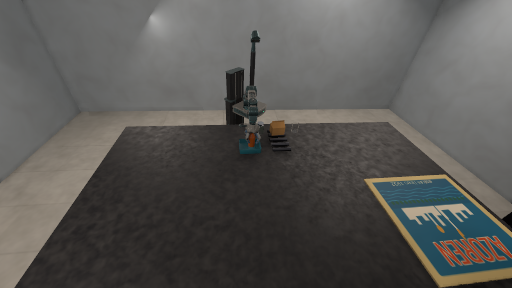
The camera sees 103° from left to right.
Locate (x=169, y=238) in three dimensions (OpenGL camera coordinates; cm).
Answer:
(-47.2, -51.6, -111.2)

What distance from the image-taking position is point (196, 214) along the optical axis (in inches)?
48.63

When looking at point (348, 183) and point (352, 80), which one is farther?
point (352, 80)

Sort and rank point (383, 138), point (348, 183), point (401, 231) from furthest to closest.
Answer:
point (383, 138) > point (348, 183) > point (401, 231)

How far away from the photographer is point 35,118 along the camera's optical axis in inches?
109.02

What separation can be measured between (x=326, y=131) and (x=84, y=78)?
12.488 ft

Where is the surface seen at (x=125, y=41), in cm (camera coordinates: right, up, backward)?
(-194.6, 152.9, -303.9)

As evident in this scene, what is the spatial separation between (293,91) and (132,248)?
11.377 feet

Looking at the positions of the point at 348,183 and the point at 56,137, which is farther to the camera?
the point at 56,137

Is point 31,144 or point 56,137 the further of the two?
point 56,137

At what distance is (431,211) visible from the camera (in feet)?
4.36

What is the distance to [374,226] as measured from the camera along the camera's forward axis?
4.056ft

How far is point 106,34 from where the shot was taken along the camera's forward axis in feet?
9.71

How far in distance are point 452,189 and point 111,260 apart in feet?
7.29

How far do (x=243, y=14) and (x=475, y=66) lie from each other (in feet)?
10.91

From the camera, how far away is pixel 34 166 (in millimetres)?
2547

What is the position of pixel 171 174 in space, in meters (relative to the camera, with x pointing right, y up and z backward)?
(-0.613, -0.221, -1.478)

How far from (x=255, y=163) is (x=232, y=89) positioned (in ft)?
3.06

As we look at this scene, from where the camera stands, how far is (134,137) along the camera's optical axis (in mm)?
1795

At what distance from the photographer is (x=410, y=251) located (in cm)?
112.7

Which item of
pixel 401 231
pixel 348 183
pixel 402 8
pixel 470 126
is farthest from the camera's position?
pixel 402 8

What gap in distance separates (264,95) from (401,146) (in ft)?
8.08

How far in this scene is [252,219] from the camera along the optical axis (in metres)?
1.23
